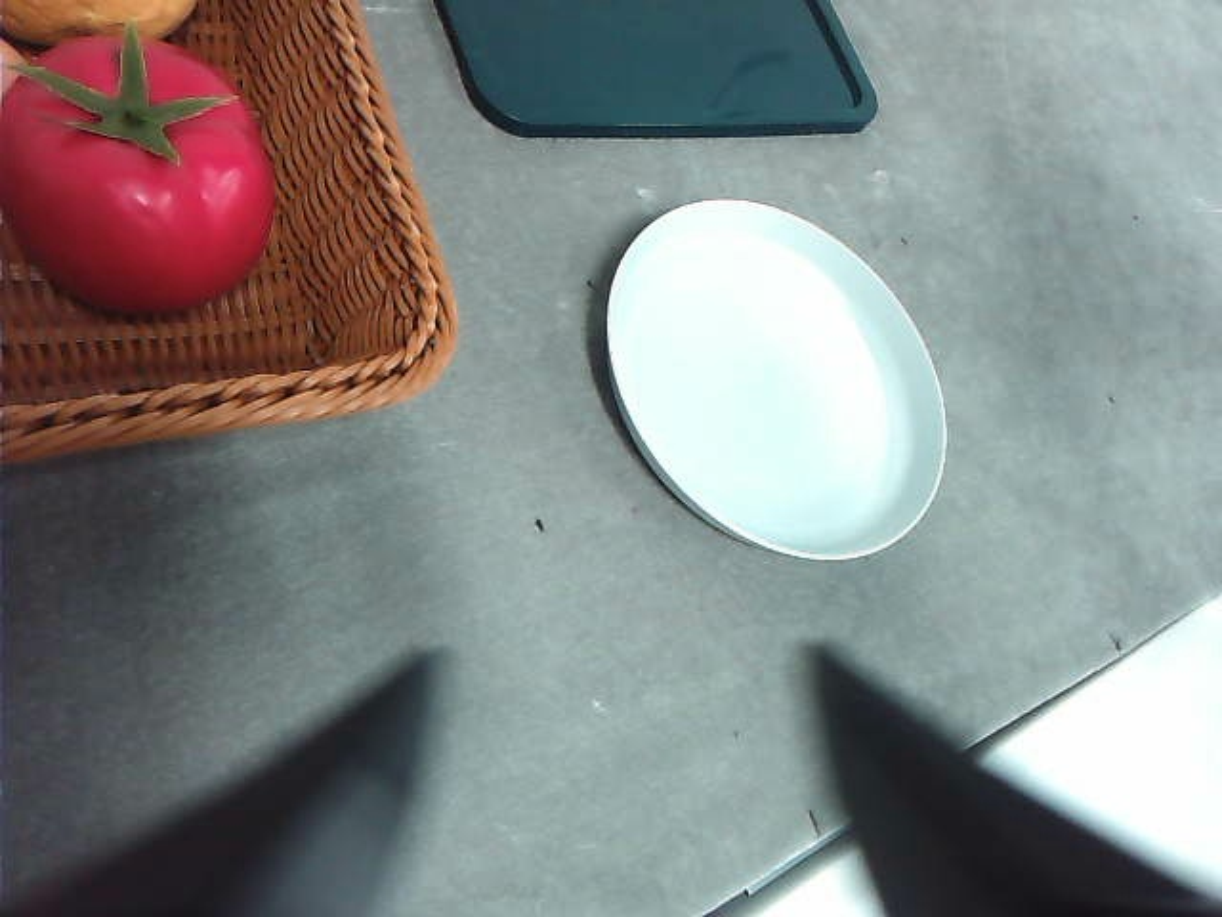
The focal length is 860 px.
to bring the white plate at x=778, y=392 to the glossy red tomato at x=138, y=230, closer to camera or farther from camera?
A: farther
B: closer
B
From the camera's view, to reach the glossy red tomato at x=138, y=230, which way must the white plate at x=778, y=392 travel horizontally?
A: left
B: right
A
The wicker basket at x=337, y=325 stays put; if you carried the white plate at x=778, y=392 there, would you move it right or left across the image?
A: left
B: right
A
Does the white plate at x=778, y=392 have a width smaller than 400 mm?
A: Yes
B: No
A
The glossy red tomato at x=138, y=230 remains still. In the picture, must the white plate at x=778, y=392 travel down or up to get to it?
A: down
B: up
B
